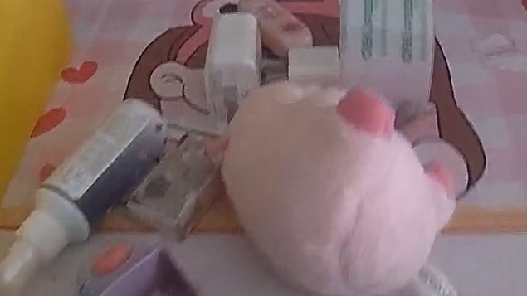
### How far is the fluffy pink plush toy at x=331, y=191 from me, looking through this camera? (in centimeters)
~21 centimeters

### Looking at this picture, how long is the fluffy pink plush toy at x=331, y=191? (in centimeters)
~10 centimeters

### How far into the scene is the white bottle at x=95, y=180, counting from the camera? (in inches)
~11 inches

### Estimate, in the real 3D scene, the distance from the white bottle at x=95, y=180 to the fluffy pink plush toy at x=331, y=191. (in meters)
~0.12 meters

